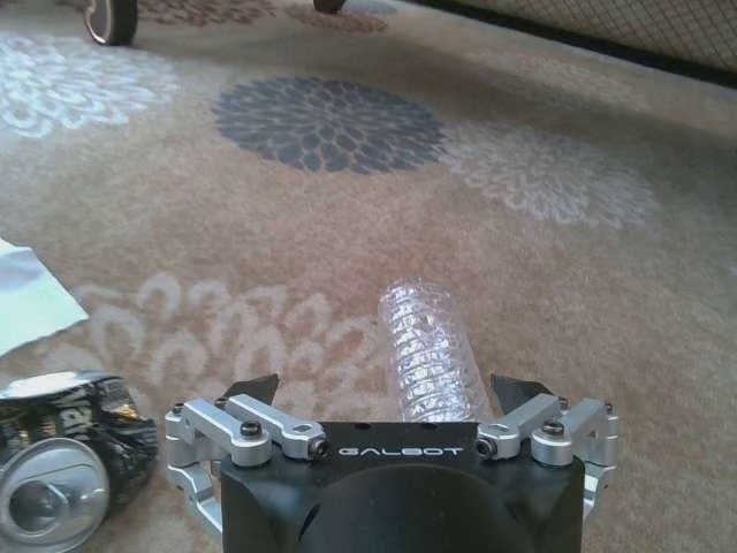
If you measured straight from the spot at x=519, y=169 to the spot at x=157, y=266 with a ruler, what would you get? Roughly is fine. 51 cm.
If you measured straight from the spot at x=707, y=206 to the spot at x=730, y=42 with a ruler, what would you get? Roughly is fine. 92 cm.
If you measured straight from the spot at x=637, y=101 to the spot at x=136, y=131 with a ruler, what would you get? Roughly is fine. 104 cm.
Checking: how far is the spot at x=276, y=114 from my camera right now? Roughly is fine. 70 cm.
How big is the depth gap between the spot at x=707, y=206 and the spot at x=157, y=266? Roughly is fine. 24 cm.
I wonder if the spot at x=136, y=131 is further away from the camera than the spot at x=730, y=42. No.
From the camera's point of view, is the spot at x=519, y=169 or the spot at x=637, y=101 farther away? The spot at x=637, y=101.
